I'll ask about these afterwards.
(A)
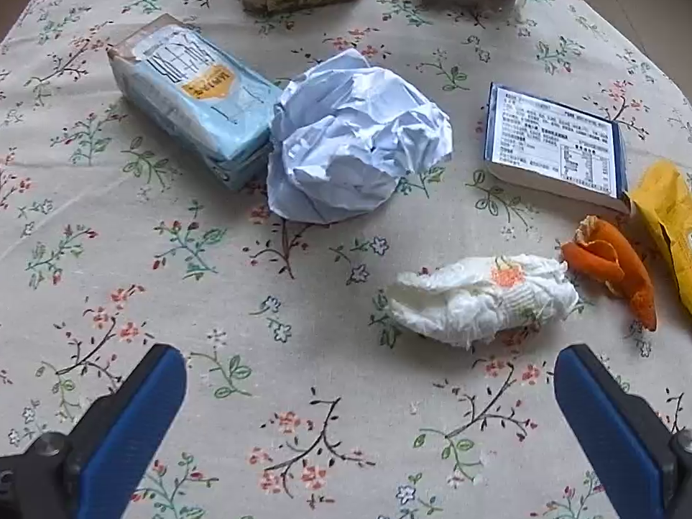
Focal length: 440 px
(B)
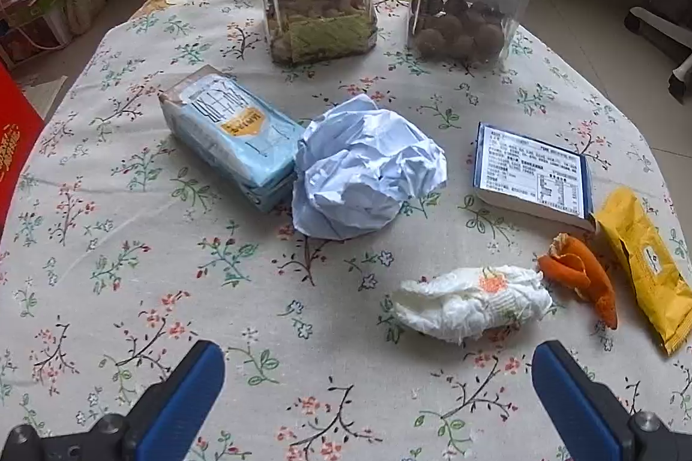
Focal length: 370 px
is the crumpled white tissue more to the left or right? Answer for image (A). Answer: Right.
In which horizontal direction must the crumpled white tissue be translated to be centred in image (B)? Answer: Left.
